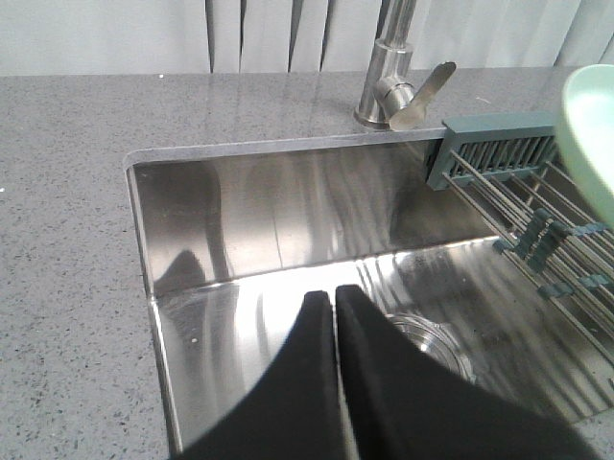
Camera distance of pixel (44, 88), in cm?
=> ~52.0 centimeters.
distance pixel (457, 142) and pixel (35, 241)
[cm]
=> ~46.3 centimeters.
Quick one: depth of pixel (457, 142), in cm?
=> ~57.8 centimeters.
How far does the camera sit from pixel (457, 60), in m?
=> ~0.809 meters.
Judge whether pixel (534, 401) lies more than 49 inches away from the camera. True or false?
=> False.
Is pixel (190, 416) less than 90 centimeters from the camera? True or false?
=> True.
